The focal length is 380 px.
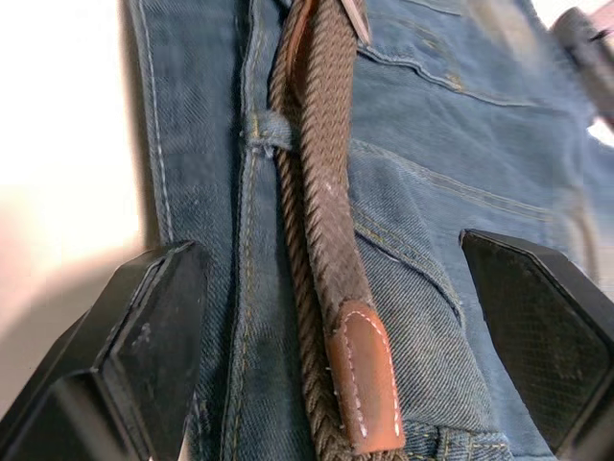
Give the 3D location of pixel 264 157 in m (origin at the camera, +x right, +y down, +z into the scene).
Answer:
(-0.013, -0.023, 0.121)

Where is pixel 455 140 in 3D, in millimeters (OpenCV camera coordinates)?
(85, -51, 214)

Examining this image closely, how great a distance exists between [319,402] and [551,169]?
0.877 ft

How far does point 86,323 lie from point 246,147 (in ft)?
0.239

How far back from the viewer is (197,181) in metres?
0.111

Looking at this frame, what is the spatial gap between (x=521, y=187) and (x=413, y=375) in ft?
0.595

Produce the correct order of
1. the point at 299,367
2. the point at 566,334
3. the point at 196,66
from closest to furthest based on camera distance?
the point at 566,334, the point at 299,367, the point at 196,66

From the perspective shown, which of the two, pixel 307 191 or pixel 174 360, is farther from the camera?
pixel 307 191

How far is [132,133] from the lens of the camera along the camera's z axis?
4.85 inches

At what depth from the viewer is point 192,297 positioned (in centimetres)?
8.3

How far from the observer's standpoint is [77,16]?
126mm

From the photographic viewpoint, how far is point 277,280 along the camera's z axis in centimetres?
10.9

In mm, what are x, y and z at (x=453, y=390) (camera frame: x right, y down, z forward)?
(48, 52, 123)

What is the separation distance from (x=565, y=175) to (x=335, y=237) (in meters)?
0.256

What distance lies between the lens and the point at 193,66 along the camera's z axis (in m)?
0.126

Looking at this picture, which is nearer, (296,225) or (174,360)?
(174,360)

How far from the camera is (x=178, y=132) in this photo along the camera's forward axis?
11.5cm

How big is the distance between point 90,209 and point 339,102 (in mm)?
89

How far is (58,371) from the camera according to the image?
54mm

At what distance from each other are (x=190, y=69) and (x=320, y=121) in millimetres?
46

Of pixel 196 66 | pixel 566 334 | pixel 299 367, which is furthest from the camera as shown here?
pixel 196 66

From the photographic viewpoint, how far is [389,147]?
6.84 inches

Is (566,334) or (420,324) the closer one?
(566,334)
